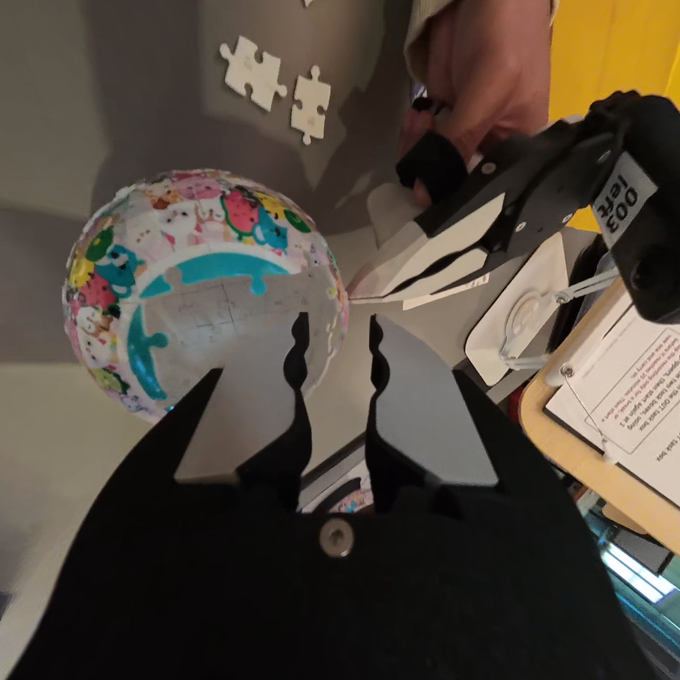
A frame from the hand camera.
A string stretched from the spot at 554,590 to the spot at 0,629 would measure 41 centimetres.
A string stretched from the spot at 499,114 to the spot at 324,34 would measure 13 centimetres.
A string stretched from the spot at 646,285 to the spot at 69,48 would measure 30 centimetres.
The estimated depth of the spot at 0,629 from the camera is 23 centimetres.
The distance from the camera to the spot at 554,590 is 4 centimetres.
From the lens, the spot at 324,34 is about 18 centimetres away.
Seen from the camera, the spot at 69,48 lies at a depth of 14 centimetres.
